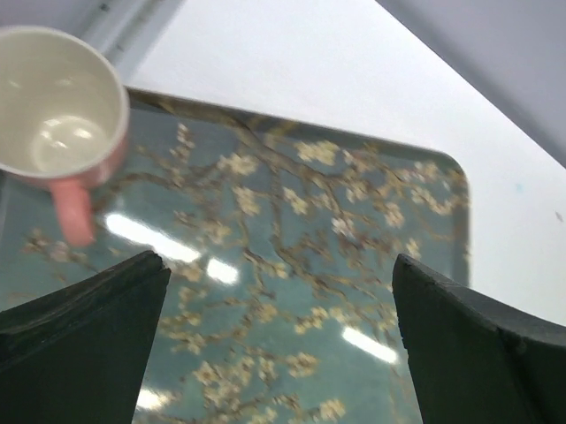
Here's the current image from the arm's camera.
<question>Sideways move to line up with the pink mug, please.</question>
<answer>Left: 15.6 centimeters</answer>
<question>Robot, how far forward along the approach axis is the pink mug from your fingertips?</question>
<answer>About 12.5 centimeters</answer>
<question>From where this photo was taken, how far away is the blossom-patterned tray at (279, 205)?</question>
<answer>About 35.3 centimeters</answer>
